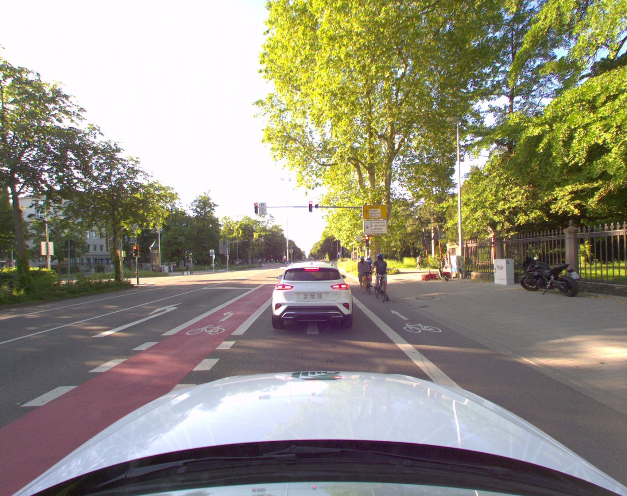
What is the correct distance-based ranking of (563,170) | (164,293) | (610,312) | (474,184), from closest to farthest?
(610,312) → (563,170) → (164,293) → (474,184)

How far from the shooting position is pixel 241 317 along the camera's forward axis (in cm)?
798

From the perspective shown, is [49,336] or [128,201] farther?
[128,201]

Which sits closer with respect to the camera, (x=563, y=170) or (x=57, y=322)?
(x=57, y=322)

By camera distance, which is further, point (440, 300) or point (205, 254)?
point (205, 254)

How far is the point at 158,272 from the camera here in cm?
4535

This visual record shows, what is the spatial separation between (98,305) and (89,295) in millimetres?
7141

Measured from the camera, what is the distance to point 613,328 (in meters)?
5.48

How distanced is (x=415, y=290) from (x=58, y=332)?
11991 mm

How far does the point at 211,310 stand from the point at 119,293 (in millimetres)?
11128

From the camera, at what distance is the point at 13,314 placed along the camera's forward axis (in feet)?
33.5

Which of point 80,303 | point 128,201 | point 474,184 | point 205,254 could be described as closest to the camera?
point 80,303

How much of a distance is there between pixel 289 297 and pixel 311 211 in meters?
16.8

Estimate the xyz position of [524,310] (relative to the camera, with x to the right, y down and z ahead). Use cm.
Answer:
(527, 156, 743)

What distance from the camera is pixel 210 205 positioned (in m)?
63.6

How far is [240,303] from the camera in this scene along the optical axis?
10.6m

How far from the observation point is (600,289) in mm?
8637

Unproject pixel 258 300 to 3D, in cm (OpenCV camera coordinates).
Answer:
(-213, 200, 1142)

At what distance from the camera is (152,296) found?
1365 cm

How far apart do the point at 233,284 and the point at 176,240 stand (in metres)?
46.1

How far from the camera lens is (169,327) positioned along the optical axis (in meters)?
6.88

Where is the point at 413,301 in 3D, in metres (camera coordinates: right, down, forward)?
(3.51, 1.87, 10.37)

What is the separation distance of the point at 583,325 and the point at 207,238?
217 ft
